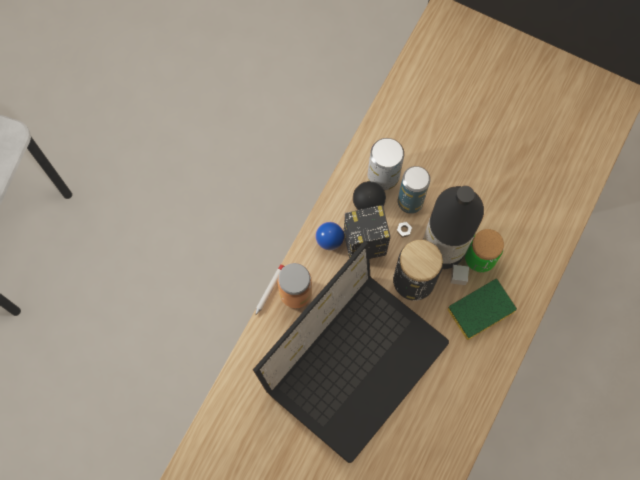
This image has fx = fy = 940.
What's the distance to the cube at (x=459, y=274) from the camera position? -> 1.83 m
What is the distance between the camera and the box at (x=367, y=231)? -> 1.76 m
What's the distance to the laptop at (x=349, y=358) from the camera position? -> 1.80 m
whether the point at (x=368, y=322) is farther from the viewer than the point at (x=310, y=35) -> No
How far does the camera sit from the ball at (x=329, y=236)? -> 1.83 m
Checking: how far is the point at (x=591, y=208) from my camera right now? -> 1.90 m
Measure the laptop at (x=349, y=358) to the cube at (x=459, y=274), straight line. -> 0.27 m
